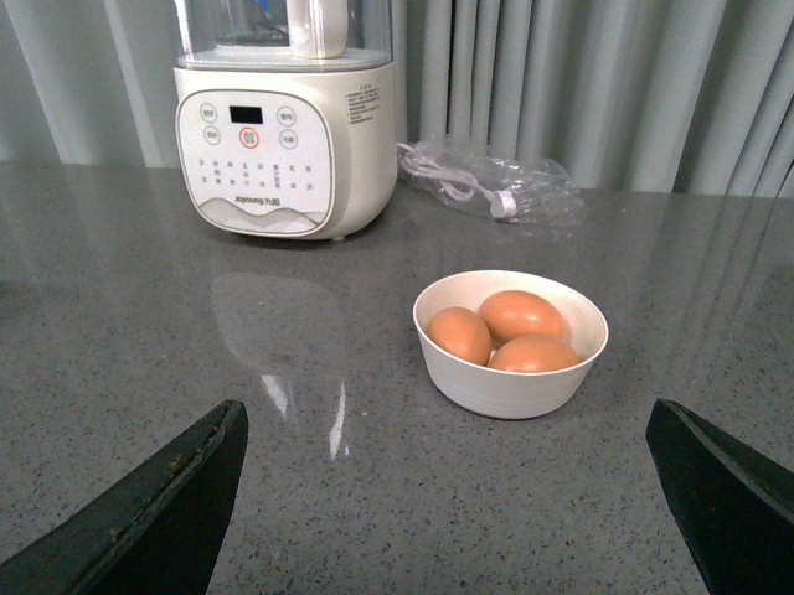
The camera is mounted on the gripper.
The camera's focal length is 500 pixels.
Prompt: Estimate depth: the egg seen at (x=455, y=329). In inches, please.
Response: approx. 11.8 in

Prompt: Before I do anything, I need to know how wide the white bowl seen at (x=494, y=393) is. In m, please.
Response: approx. 0.106 m

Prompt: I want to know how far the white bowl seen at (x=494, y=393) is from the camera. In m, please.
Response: approx. 0.273 m

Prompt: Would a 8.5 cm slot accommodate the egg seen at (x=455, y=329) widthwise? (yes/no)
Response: yes

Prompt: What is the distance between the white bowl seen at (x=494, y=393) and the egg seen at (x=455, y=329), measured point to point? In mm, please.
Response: approx. 48 mm

